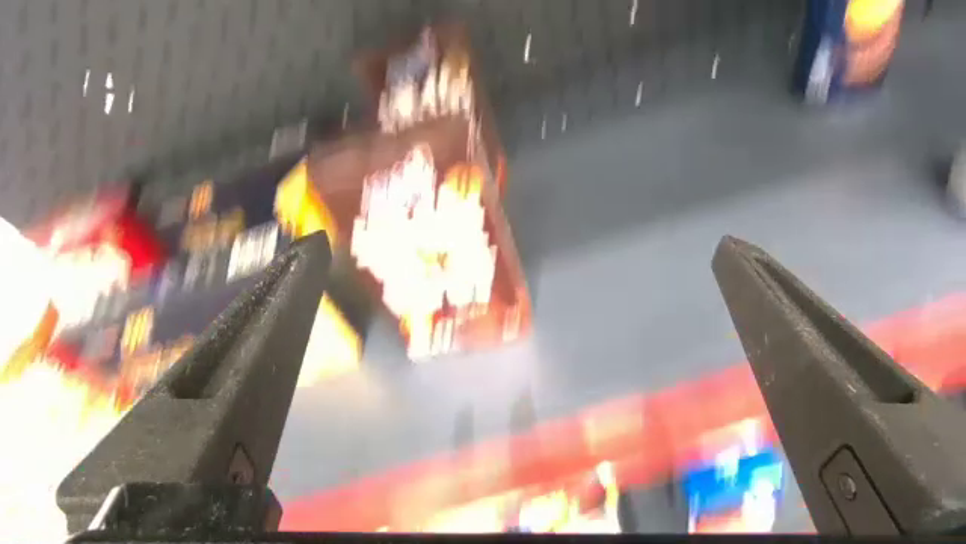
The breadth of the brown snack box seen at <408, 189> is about 8.6 centimetres.
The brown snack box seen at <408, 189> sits 24.5 centimetres from the camera.
